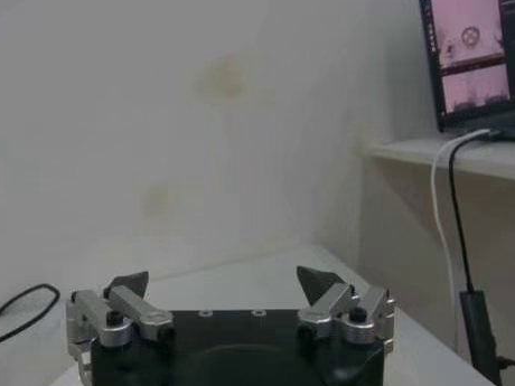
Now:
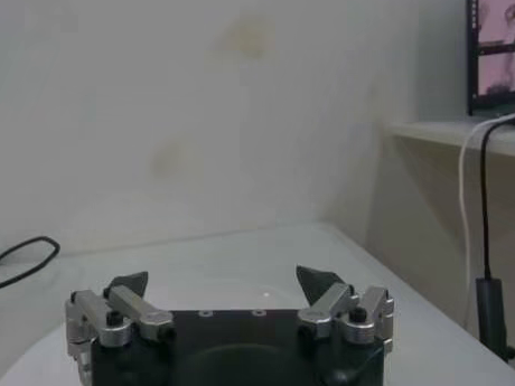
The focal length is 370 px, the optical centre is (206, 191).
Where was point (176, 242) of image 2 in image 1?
[173, 278]
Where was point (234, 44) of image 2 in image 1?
[211, 85]
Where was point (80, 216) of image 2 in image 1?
[78, 261]
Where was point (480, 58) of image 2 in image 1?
[444, 79]
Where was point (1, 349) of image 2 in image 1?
out of view
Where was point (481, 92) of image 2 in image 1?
[449, 109]
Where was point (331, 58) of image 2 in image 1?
[305, 90]
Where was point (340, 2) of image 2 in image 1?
[308, 38]
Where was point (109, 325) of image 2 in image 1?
on the gripper
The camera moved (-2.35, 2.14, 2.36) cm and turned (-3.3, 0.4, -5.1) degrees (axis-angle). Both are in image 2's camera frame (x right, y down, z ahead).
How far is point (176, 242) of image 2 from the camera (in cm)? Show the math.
Same point in image 1: (173, 278)
Lens distortion: small
Corrected for the turn = (173, 278) rotated by (3.3, -0.4, 5.1) degrees = (164, 253)
Parallax in x = 164 - 176 = -12 px
Pixels from centre = 164 - 206 = -42 px
Depth = (focal length · move right - pixels from centre · move ahead) / parallax = (370 · (-2.35) - (-42) · 2.36) / (-12) = (-869.5 - (-99.12)) / (-12) = -770.38 / (-12) = 64.2 cm
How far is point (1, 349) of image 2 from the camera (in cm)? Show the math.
Same point in image 1: out of view, so can't triangulate
Depth ≈ 40.4 cm
